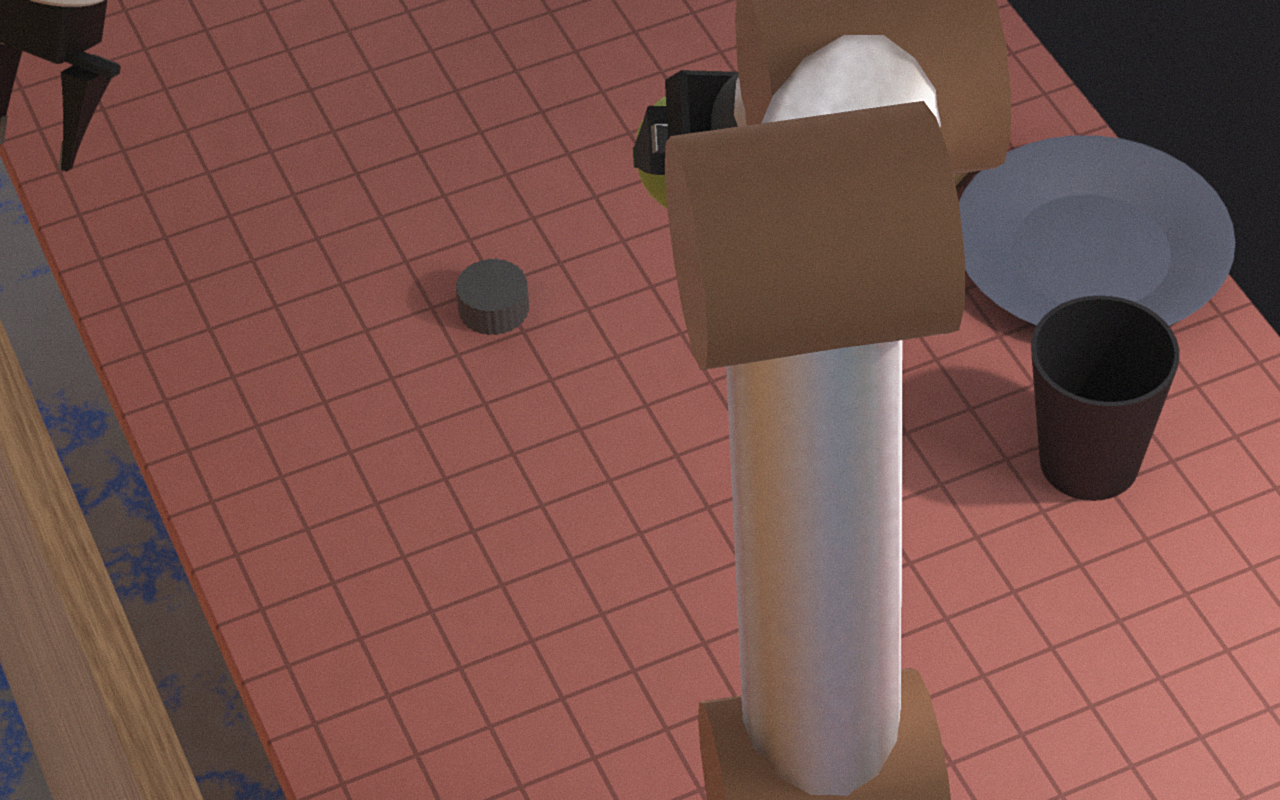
1. Depth estimate for the spot at (714, 437), please. Report lengths in metres. No need to be exact. Reply in plain English.
That's 1.8 meters.
2. How far into the scene is the plate at (1095, 228), counting from the camera, in metres? No need to be exact. Reply in plain English.
Looks like 1.9 meters.
3. The cap at (492, 296) is how far from the camera, in metres? No need to be exact. Reply in plain English.
Close to 1.9 meters.
4. Depth of the cup at (1101, 369) from the viewer, in metres? No need to be exact. Reply in plain English.
I'd estimate 1.8 meters.
5. Could you estimate how far the spot at (776, 578) is from the camera, in metres? No need to be exact. Reply in plain English.
Roughly 1.3 meters.
6. Measured from the camera, is the spot at (635, 191) farther than the spot at (1236, 178)? True or false?
false
7. Determine the distance from the plate at (1095, 228) to the spot at (635, 191). Report lengths in metres. No need to be exact. Reply in plain English.
My estimate is 0.3 meters.
